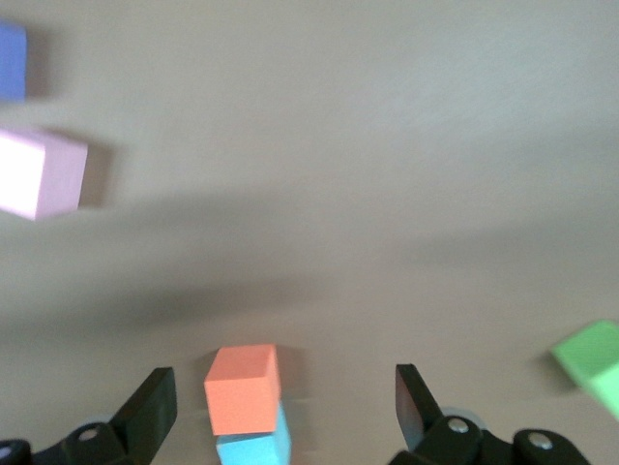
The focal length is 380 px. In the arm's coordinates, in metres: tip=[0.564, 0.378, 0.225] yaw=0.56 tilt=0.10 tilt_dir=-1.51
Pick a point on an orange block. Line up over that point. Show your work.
Orange block: pixel (242, 383)
Where the gripper would land: (309, 249)
Gap right in the picture ≈ -0.060 m
Gap up in the picture ≈ -0.111 m
Picture right, in the arm's axes = (cos(yaw), sin(yaw)) = (cos(0.56), sin(0.56)) = (0.847, 0.531)
Picture up, in the arm's axes = (-sin(yaw), cos(yaw)) = (-0.531, 0.847)
Move = gap right · picture right + gap up · picture up = -0.060 · (0.847, 0.531) + (-0.111) · (-0.531, 0.847) = (0.008, -0.126) m
Target = tip + move = (0.564, 0.378) + (0.008, -0.126) = (0.572, 0.252) m
Length of the move = √(0.008² + (-0.126)²) = 0.126 m
Lined up before the move (within 0.02 m)? 0.126 ≥ 0.02, so no
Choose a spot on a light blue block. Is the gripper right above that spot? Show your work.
Light blue block: pixel (265, 448)
Where the gripper would land: (309, 249)
Gap right in the picture ≈ -0.042 m
Gap up in the picture ≈ -0.186 m
Picture right, in the arm's axes = (cos(yaw), sin(yaw)) = (cos(0.56), sin(0.56)) = (0.847, 0.531)
Picture up, in the arm's axes = (-sin(yaw), cos(yaw)) = (-0.531, 0.847)
Move = gap right · picture right + gap up · picture up = -0.042 · (0.847, 0.531) + (-0.186) · (-0.531, 0.847) = (0.063, -0.180) m
Target = tip + move = (0.564, 0.378) + (0.063, -0.180) = (0.627, 0.198) m
Length of the move = √(0.063² + (-0.180)²) = 0.191 m
Lined up (within 0.02 m)? 0.191 ≥ 0.02, so no
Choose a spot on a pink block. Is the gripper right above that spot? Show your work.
Pink block: pixel (42, 164)
Where the gripper would land: (309, 249)
Gap right in the picture ≈ -0.221 m
Gap up in the picture ≈ 0.089 m
Picture right, in the arm's axes = (cos(yaw), sin(yaw)) = (cos(0.56), sin(0.56)) = (0.847, 0.531)
Picture up, in the arm's axes = (-sin(yaw), cos(yaw)) = (-0.531, 0.847)
Move = gap right · picture right + gap up · picture up = -0.221 · (0.847, 0.531) + 0.089 · (-0.531, 0.847) = (-0.234, -0.042) m
Target = tip + move = (0.564, 0.378) + (-0.234, -0.042) = (0.330, 0.336) m
Length of the move = √((-0.234)² + (-0.042)²) = 0.238 m
Lined up (within 0.02 m)? 0.238 ≥ 0.02, so no
